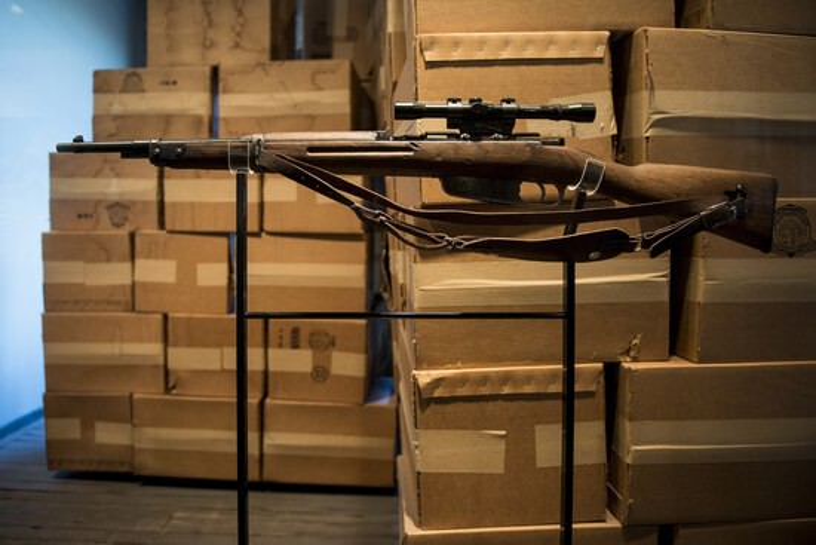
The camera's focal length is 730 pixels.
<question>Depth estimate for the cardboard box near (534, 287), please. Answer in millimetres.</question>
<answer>Depth: 1266 mm.</answer>
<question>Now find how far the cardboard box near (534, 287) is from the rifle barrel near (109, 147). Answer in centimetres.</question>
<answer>Close to 71.2 cm.</answer>
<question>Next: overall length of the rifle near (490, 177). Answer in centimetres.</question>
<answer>It's about 103.6 cm long.</answer>
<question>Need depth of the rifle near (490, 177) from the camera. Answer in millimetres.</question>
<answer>It's roughly 1076 mm from the lens.</answer>
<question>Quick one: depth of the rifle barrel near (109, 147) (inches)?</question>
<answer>The depth is 40.5 in.</answer>
